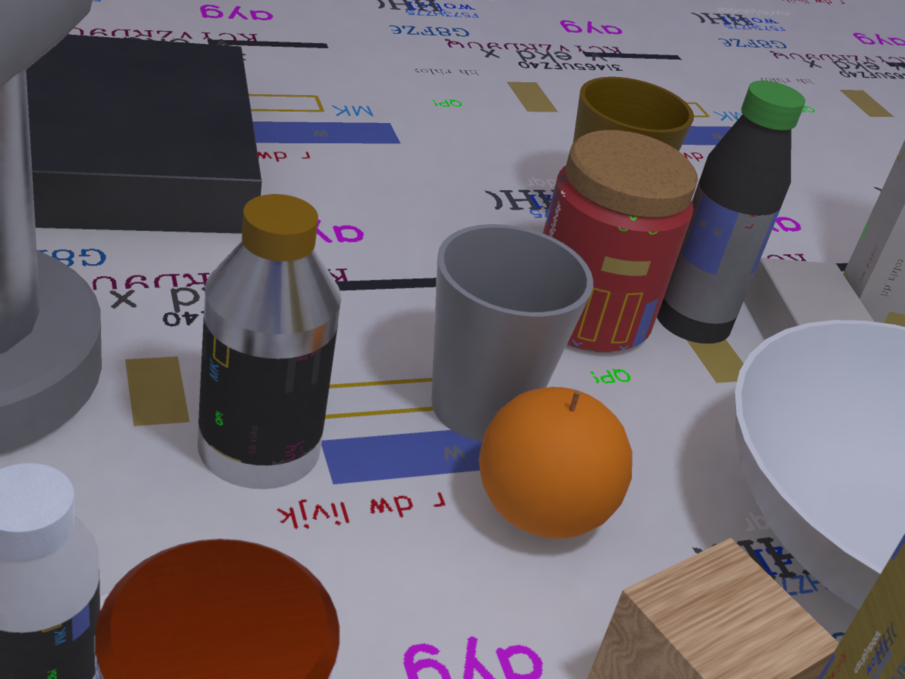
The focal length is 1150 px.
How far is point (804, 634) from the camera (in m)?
0.429
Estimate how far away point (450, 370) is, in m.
0.551
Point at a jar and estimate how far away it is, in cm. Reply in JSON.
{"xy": [622, 230], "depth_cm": 59.0}
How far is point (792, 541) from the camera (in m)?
0.492
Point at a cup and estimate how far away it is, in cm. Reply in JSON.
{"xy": [495, 337], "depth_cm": 52.2}
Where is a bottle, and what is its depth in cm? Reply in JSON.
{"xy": [268, 349], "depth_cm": 47.2}
